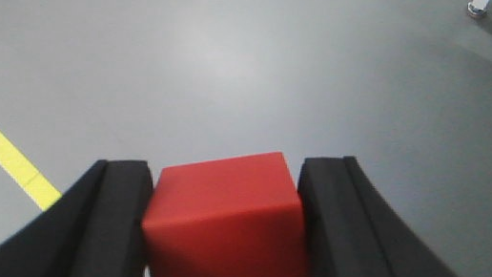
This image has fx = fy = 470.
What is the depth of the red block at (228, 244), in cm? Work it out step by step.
Actual span ≈ 3.5 cm
Opposite edges: (149, 254), (303, 235)
Span in pixels = √((303 − 149)² + (254 − 235)²) = 155 px
Depth = focal length × actual span / span in pixels = 470 × 3.5 / 155 = 10.6 cm
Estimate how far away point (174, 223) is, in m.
0.105
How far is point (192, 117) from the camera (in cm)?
129.7
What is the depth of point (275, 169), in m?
0.126
